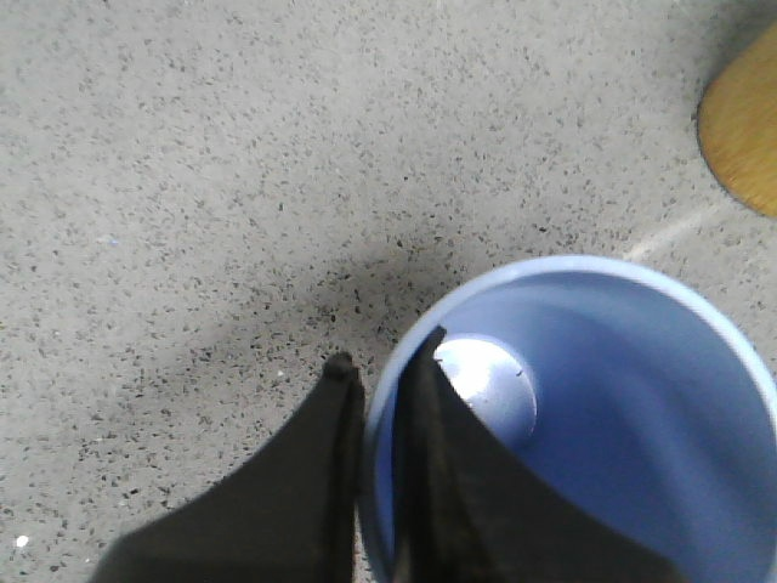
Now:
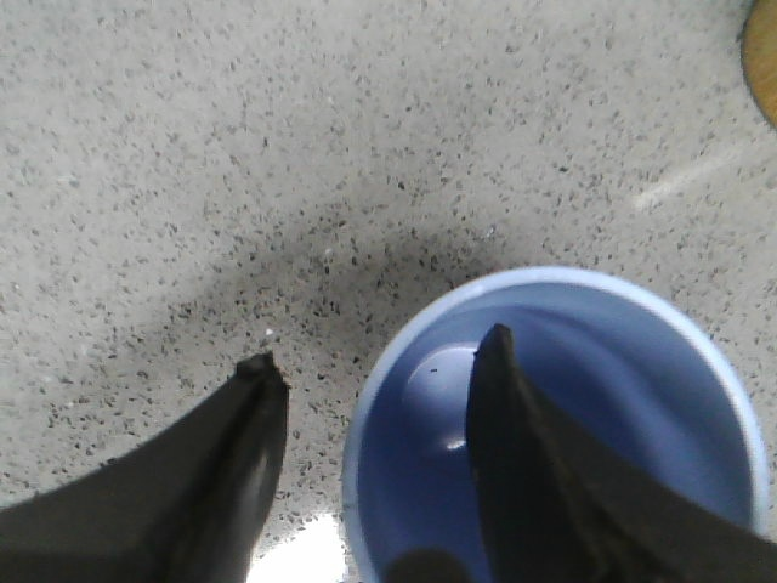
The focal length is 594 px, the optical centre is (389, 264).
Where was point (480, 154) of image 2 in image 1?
[468, 217]
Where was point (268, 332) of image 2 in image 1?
[280, 373]
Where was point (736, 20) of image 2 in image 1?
[690, 102]
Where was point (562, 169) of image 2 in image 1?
[542, 229]
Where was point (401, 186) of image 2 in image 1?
[399, 244]
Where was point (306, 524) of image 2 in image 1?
hidden
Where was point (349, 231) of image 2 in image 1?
[352, 283]
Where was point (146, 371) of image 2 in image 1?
[168, 409]
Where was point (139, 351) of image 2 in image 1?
[163, 391]
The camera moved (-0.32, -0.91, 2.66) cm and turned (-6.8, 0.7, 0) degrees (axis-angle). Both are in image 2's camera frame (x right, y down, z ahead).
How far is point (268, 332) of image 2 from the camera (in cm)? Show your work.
In image 1: (280, 373)
Lens distortion: small
Without the rotation = (280, 373) rotated by (6.8, -0.7, 0) degrees = (274, 302)
Disparity in y = 302 − 332 = -30 px
Pixels from centre = 302 − 264 = 38 px
Depth = (focal length × move down − pixels from centre × move ahead) / disparity = (594 × (-0.91) − 38 × 2.66) / (-30) = (-540.54 − 101.08) / (-30) = -641.62 / (-30) = 21.4 cm
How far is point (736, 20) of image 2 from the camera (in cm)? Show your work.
In image 1: (690, 102)
Lens distortion: small
Without the rotation = (690, 102) rotated by (6.8, -0.7, 0) degrees = (693, 25)
Disparity in x = 693 − 736 = -43 px
Pixels from centre = 693 − 389 = 304 px
Depth = (focal length × move right − pixels from centre × move ahead) / disparity = (594 × (-0.32) − 304 × 2.66) / (-43) = (-190.08 − 808.64) / (-43) = -998.72 / (-43) = 23.2 cm
